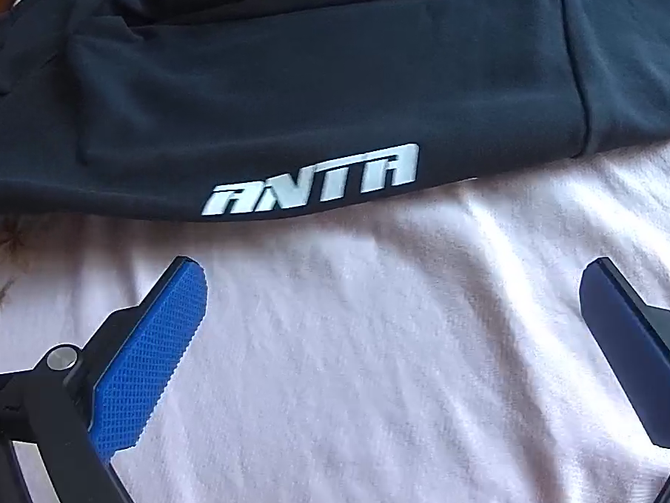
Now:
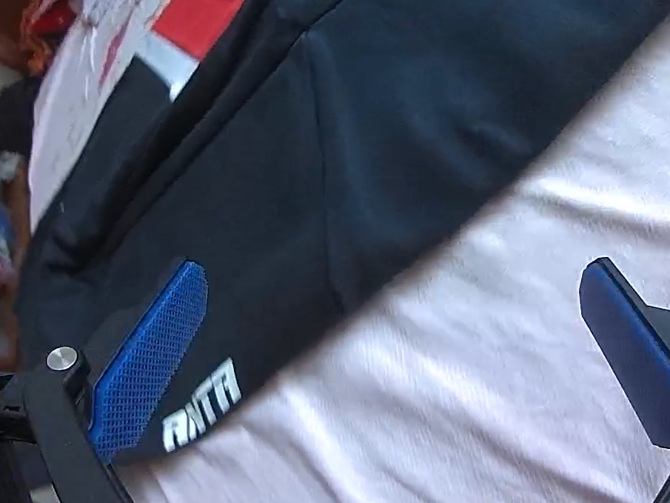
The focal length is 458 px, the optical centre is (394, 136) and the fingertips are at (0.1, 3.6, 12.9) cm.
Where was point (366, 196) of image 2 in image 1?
[617, 89]
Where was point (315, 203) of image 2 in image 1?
[564, 76]
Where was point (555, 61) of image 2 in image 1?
out of view
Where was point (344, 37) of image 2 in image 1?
[593, 0]
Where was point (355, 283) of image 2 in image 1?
[603, 135]
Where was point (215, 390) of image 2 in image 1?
[368, 166]
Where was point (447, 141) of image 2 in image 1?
out of view
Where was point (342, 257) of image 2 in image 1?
[601, 113]
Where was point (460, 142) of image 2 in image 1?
out of view
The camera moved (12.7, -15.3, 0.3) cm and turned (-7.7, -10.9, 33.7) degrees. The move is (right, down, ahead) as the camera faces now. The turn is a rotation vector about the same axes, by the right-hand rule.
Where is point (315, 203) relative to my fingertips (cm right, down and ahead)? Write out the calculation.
Same point in image 1: (564, 76)
Lens distortion: small
Without the rotation = (564, 76) rotated by (7.7, 10.9, -33.7) degrees = (585, -116)
Shift in y = -116 - 203 = -319 px
Pixels from centre = -116 - 136 = -252 px
Depth = (focal length × move down - pixels from centre × move ahead) / shift = (458 × (-15.3) - (-252) × 0.3) / (-319) = (-7007.4 - (-75.6)) / (-319) = -6931.8 / (-319) = 21.7 cm
Right of the camera = (x - centre x) × depth / focal length = (315 - 394) × 21.7 / 458 = -3.7 cm
Down from the camera = (y - centre y) × depth / focal length = (203 - 136) × 21.7 / 458 = 3.2 cm
From the fingertips = (right, down, depth) - fingertips = (-3.7, 3.2, 21.7) - (0.1, 3.6, 12.9) = (-3.8, -0.4, 8.8) cm
Between the fingers? no
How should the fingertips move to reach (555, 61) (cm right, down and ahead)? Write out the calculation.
Same point in image 1: out of view, so can't triangulate
Depth by eye ≈ 16.9 cm
Right of the camera ≈ 6.3 cm
Down from the camera ≈ -2.9 cm
From the fingertips = (right, down, depth) - fingertips = (6.3, -2.9, 16.9) - (0.1, 3.6, 12.9) = (6.2, -6.5, 4.0) cm
Between the fingers? no
